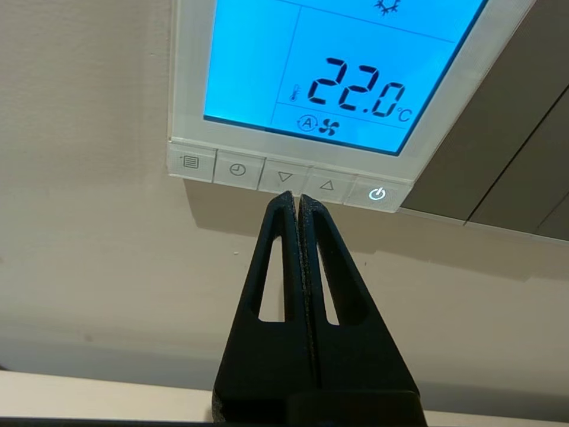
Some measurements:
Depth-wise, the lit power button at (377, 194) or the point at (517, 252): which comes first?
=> The lit power button at (377, 194).
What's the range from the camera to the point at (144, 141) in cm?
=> ~14.4 cm.
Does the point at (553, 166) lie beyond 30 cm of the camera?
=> No.
